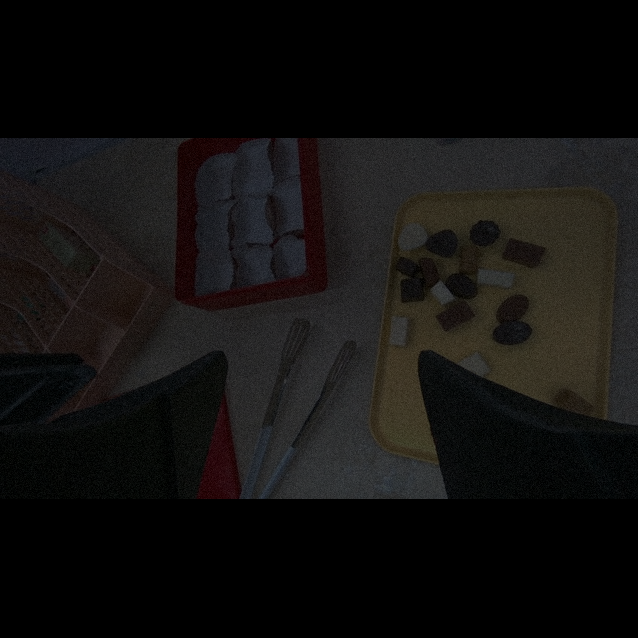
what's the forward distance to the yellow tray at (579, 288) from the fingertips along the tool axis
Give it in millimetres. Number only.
152
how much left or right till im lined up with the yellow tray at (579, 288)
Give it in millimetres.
right: 262
